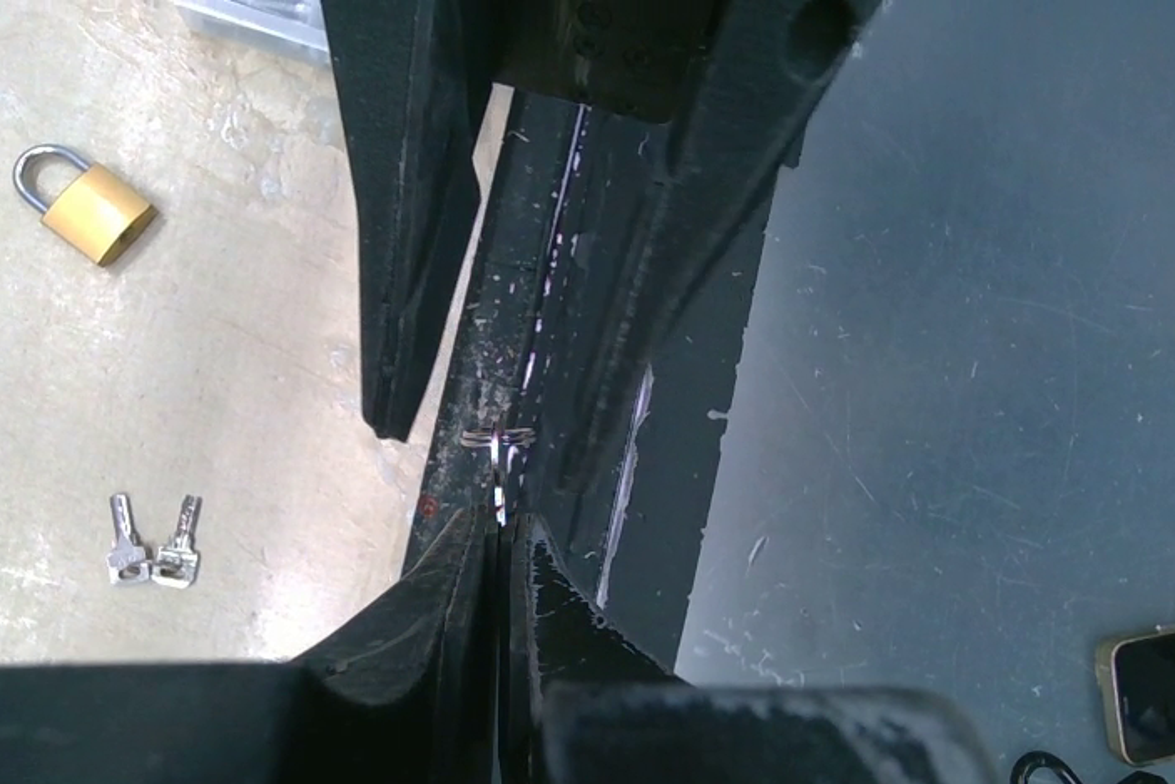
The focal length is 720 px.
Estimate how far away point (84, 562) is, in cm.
32.3
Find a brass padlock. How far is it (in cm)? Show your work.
Pixel: (101, 213)
Opposite edges: (21, 154), (132, 240)
Span in the image = sqrt((132 - 21)^2 + (240 - 154)^2) = 140 px
Actual span ≈ 6.3 cm
Distance = focal length * actual span / span in the image = 720 * 6.3 / 140 = 32.4 cm
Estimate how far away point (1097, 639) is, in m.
0.432
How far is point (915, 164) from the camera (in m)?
0.419
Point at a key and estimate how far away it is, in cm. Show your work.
Pixel: (131, 569)
Opposite edges: (128, 497), (128, 584)
Span in the image = 584 - 497 = 87 px
Actual span ≈ 4.0 cm
Distance = focal length * actual span / span in the image = 720 * 4.0 / 87 = 33.1 cm
